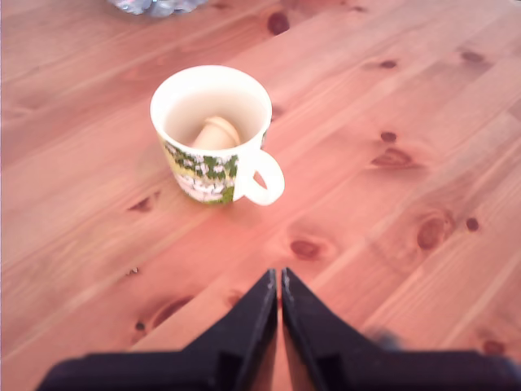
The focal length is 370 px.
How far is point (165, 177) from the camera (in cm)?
31.5
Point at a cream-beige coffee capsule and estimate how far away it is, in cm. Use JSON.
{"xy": [214, 133], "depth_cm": 29.5}
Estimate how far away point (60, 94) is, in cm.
35.1
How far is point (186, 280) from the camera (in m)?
0.274
